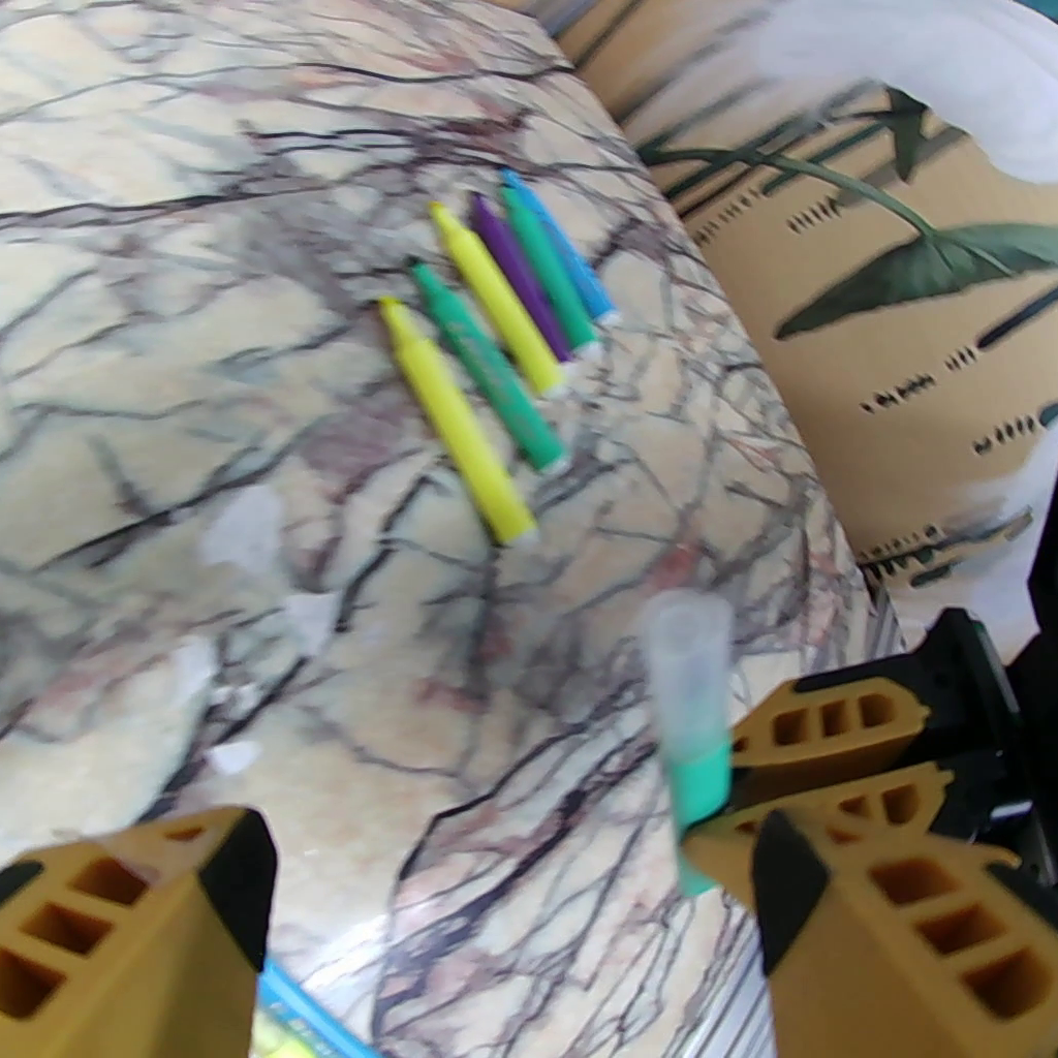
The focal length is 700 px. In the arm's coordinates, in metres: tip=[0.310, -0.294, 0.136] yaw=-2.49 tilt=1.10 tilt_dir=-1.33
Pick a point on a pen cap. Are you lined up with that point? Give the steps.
Pen cap: pixel (672, 645)
Spot straight below the gripper: (218, 815)
Gap right in the picture: about 0.030 m
Gap up in the picture: about 0.030 m
Picture right, in the arm's axes = (cos(yaw), sin(yaw)) = (cos(-2.49), sin(-2.49)) = (-0.795, -0.606)
Picture up, in the arm's axes = (-sin(yaw), cos(yaw)) = (0.606, -0.795)
Move = gap right * picture right + gap up * picture up = 0.030 * (-0.795, -0.606) + 0.030 * (0.606, -0.795) = (-0.006, -0.042) m
New position = tip + move = (0.310, -0.294) + (-0.006, -0.042) = (0.304, -0.336) m
Distance to move = sqrt((-0.006)^2 + (-0.042)^2) = 0.042 m
Lined up (within 0.02 m)? 0.042 >= 0.02, so no
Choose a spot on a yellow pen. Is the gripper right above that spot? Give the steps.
Yellow pen: pixel (492, 490)
Spot straight below the gripper: (218, 815)
Gap right in the picture: about 0.096 m
Gap up in the picture: about 0.138 m
Picture right, in the arm's axes = (cos(yaw), sin(yaw)) = (cos(-2.49), sin(-2.49)) = (-0.795, -0.606)
Picture up, in the arm's axes = (-sin(yaw), cos(yaw)) = (0.606, -0.795)
Move = gap right * picture right + gap up * picture up = 0.096 * (-0.795, -0.606) + 0.138 * (0.606, -0.795) = (0.007, -0.168) m
New position = tip + move = (0.310, -0.294) + (0.007, -0.168) = (0.317, -0.462) m
Distance to move = sqrt(0.007^2 + (-0.168)^2) = 0.168 m
Lined up (within 0.02 m)? 0.168 >= 0.02, so no
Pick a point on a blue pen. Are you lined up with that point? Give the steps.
Blue pen: pixel (598, 303)
Spot straight below the gripper: (218, 815)
Gap right in the picture: about 0.171 m
Gap up in the picture: about 0.288 m
Picture right, in the arm's axes = (cos(yaw), sin(yaw)) = (cos(-2.49), sin(-2.49)) = (-0.795, -0.606)
Picture up, in the arm's axes = (-sin(yaw), cos(yaw)) = (0.606, -0.795)
Move = gap right * picture right + gap up * picture up = 0.171 * (-0.795, -0.606) + 0.288 * (0.606, -0.795) = (0.039, -0.333) m
New position = tip + move = (0.310, -0.294) + (0.039, -0.333) = (0.349, -0.627) m
Distance to move = sqrt(0.039^2 + (-0.333)^2) = 0.335 m
Lined up (within 0.02 m)? 0.335 >= 0.02, so no
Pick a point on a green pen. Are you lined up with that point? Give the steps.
Green pen: pixel (469, 343)
Spot straight below the gripper: (218, 815)
Gap right in the picture: about 0.081 m
Gap up in the picture: about 0.209 m
Picture right, in the arm's axes = (cos(yaw), sin(yaw)) = (cos(-2.49), sin(-2.49)) = (-0.795, -0.606)
Picture up, in the arm's axes = (-sin(yaw), cos(yaw)) = (0.606, -0.795)
Move = gap right * picture right + gap up * picture up = 0.081 * (-0.795, -0.606) + 0.209 * (0.606, -0.795) = (0.062, -0.215) m
New position = tip + move = (0.310, -0.294) + (0.062, -0.215) = (0.372, -0.509) m
Distance to move = sqrt(0.062^2 + (-0.215)^2) = 0.224 m
Lined up (within 0.02 m)? 0.224 >= 0.02, so no
